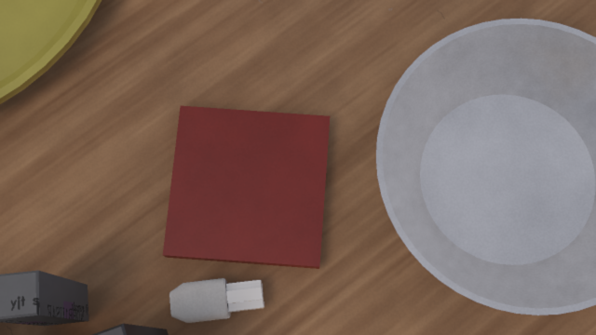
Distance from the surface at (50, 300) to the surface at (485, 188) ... 0.188 m
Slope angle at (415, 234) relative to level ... 59°
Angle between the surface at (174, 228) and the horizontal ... 0°
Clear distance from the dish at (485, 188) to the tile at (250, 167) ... 0.030 m
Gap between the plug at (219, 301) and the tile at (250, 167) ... 0.008 m
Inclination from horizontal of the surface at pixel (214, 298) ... 0°
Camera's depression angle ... 76°
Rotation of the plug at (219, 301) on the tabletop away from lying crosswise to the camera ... 7°
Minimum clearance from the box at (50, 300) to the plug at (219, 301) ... 0.037 m
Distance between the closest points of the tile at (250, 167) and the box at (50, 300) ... 0.036 m
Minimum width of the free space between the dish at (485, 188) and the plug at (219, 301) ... 0.063 m
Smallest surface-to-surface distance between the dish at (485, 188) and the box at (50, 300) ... 0.130 m
